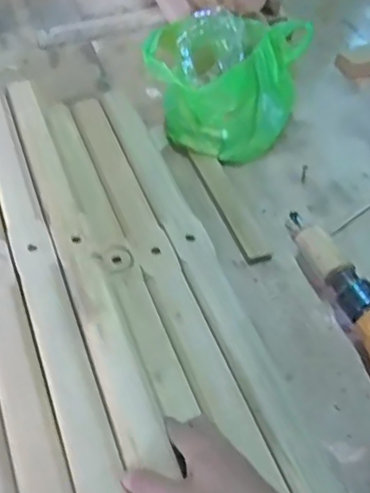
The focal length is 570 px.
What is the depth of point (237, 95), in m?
0.715
